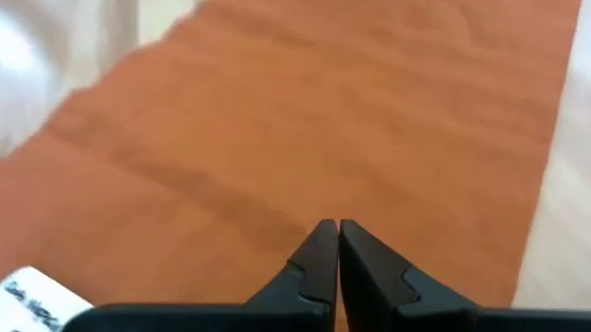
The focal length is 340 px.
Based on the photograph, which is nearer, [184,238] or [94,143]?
[184,238]

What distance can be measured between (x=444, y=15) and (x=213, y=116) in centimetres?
16.5

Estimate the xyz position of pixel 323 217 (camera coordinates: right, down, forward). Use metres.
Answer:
(0.012, 0.022, 0.145)

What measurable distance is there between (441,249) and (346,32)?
15.4cm

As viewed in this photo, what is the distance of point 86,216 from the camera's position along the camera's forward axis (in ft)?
0.53

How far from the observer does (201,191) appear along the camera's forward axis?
161 mm

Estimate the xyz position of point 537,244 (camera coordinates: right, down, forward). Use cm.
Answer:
(9.3, 3.0, 12.7)

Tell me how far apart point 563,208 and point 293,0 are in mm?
216

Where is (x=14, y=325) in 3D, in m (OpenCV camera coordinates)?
(-0.107, 0.061, 0.132)

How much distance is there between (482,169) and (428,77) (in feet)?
0.22

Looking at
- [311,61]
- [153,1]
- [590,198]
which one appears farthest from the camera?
[153,1]

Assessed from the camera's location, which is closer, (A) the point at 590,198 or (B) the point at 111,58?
(A) the point at 590,198

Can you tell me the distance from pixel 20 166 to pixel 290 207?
14.9 cm

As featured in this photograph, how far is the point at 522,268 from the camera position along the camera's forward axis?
0.12 meters

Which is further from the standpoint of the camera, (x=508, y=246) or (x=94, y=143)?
(x=94, y=143)

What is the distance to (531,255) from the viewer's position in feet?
0.41

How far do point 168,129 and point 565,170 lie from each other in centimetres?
19.2

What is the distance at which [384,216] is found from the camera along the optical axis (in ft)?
0.47

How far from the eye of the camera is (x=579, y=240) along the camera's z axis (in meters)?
0.13

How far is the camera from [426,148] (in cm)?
16.1

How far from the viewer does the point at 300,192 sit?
0.15 metres

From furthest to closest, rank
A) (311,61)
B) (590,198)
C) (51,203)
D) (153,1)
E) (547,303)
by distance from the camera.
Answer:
(153,1) → (311,61) → (51,203) → (590,198) → (547,303)

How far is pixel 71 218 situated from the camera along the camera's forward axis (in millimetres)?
160
